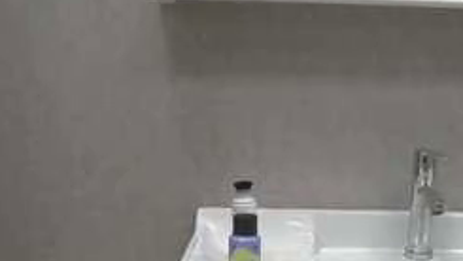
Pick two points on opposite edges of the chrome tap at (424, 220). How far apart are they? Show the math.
True size ~ 19.5 cm
Edges: (420, 260), (432, 151)
Size in the image = sqrt((432 - 420)**2 + (260 - 151)**2) = 110 px
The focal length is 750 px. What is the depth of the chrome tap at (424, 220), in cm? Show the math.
Depth = focal length * true size / size in the image = 750 * 19.5 / 110 = 133.0 cm
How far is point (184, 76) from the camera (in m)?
1.333
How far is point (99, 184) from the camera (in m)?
1.349
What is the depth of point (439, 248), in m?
1.357
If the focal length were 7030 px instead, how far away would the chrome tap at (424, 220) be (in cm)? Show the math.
Depth = focal length * true size / size in the image = 7030 * 19.5 / 110 = 1246.2 cm
